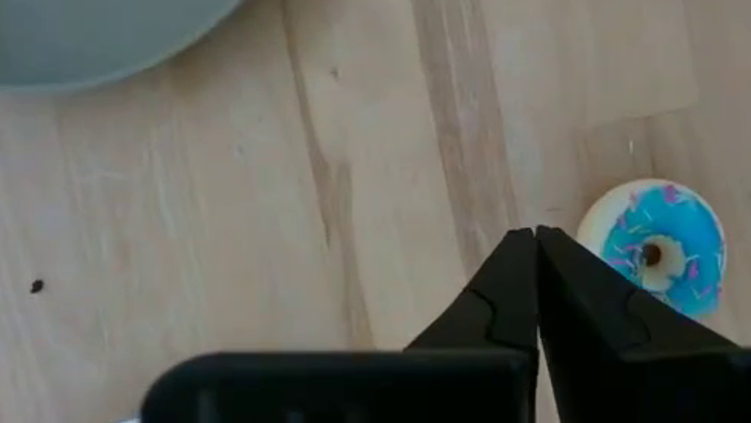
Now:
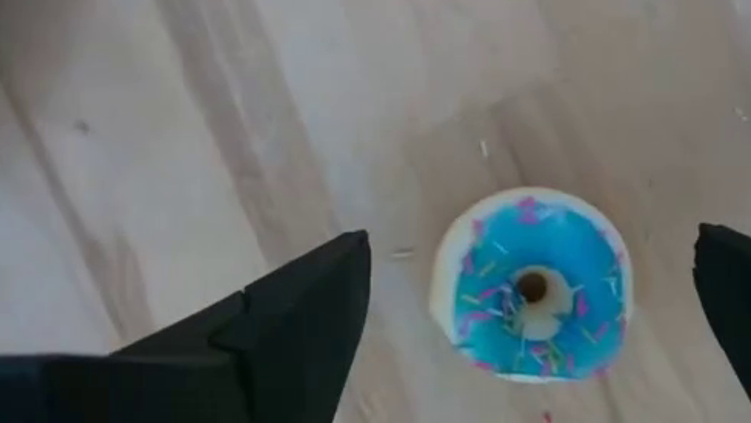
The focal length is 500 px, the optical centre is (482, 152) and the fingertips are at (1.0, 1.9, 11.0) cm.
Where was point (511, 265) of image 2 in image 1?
[651, 230]
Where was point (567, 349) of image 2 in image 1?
[676, 300]
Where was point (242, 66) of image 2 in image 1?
[463, 52]
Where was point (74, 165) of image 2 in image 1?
[322, 98]
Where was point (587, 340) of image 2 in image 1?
[693, 296]
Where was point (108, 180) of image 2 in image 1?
[344, 115]
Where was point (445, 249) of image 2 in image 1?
[595, 212]
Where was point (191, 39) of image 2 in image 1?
[430, 24]
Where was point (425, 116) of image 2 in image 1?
[591, 116]
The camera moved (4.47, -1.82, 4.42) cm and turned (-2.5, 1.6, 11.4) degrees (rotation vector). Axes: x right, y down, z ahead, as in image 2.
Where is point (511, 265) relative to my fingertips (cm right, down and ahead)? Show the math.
Same point in image 1: (651, 230)
Lens distortion: small
Without the rotation = (651, 230) rotated by (2.5, -1.6, -11.4) degrees = (645, 174)
Shift in x = 645 − 511 = 134 px
Pixels from centre = 645 − 482 = 163 px
Depth = (focal length × move right − pixels from centre × move ahead) / shift = (500 × 4.47 − 163 × 4.42) / 134 = (2235 − 720.46) / 134 = 1514.54 / 134 = 11.3 cm
Right of the camera = (x − centre x) × depth / focal length = (511 − 482) × 11.3 / 500 = 0.7 cm
Down from the camera = (y − centre y) × depth / focal length = (265 − 152) × 11.3 / 500 = 2.6 cm
From the fingertips = (right, down, depth) − fingertips = (0.7, 2.6, 11.3) − (1.0, 1.9, 11.0) = (-0.3, 0.7, 0.3) cm
Between the fingers? yes
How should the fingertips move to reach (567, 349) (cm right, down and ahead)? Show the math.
Same point in image 1: (676, 300)
Lens distortion: small
Without the rotation = (676, 300) rotated by (2.5, -1.6, -11.4) degrees = (681, 236)
Shift in x = 681 − 567 = 114 px
Pixels from centre = 681 − 482 = 199 px
Depth = (focal length × move right − pixels from centre × move ahead) / shift = (500 × 4.47 − 199 × 4.42) / 114 = (2235 − 879.58) / 114 = 1355.42 / 114 = 11.9 cm
Right of the camera = (x − centre x) × depth / focal length = (567 − 482) × 11.9 / 500 = 2.0 cm
Down from the camera = (y − centre y) × depth / focal length = (349 − 152) × 11.9 / 500 = 4.7 cm
From the fingertips = (right, down, depth) − fingertips = (2.0, 4.7, 11.9) − (1.0, 1.9, 11.0) = (1.0, 2.8, 0.9) cm
Between the fingers? no
